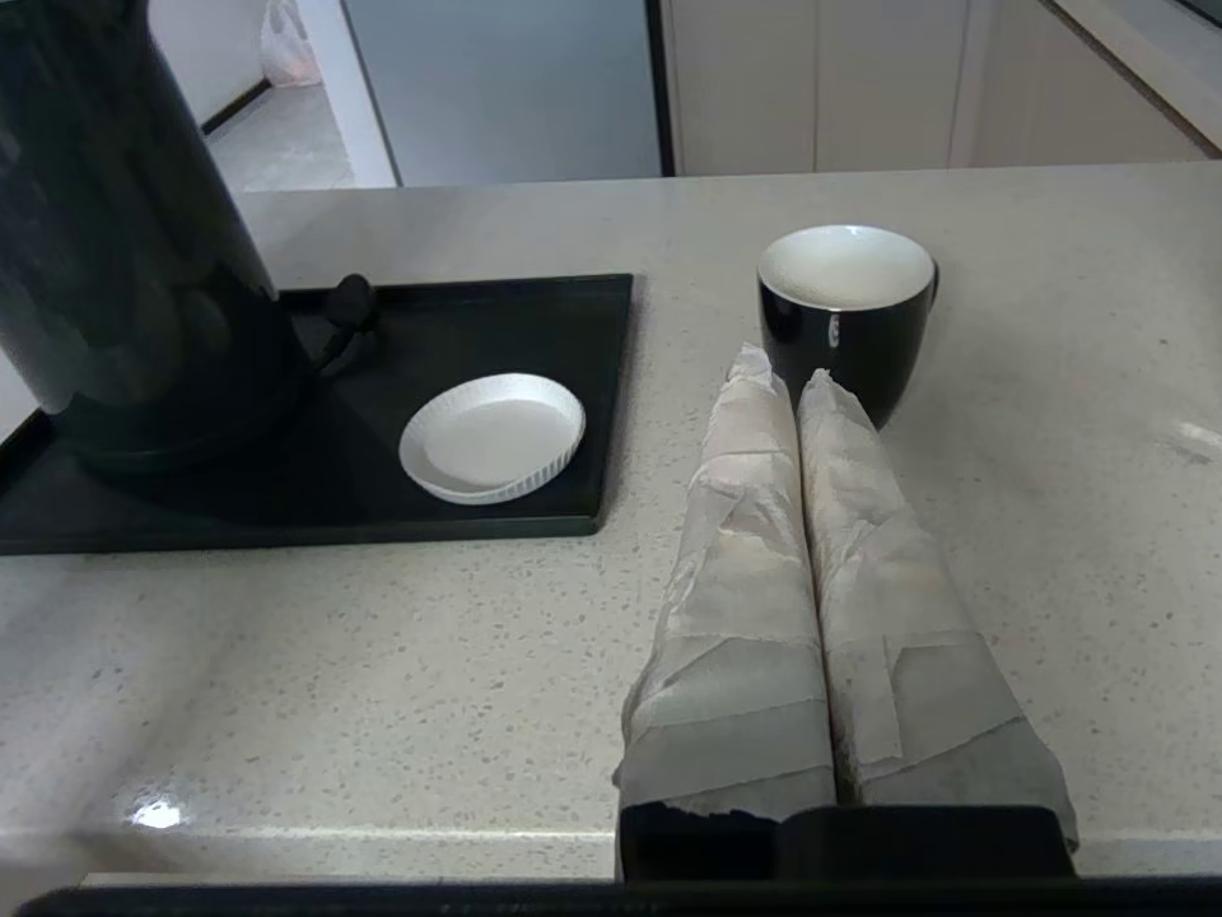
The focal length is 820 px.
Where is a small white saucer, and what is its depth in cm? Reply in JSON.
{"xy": [490, 437], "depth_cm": 44.3}
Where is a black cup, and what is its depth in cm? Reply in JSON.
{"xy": [847, 275], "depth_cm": 43.3}
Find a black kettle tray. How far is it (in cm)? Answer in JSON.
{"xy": [315, 488], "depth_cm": 42.2}
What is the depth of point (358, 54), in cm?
153.7
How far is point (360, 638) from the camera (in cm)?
35.4
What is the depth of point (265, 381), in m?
0.458
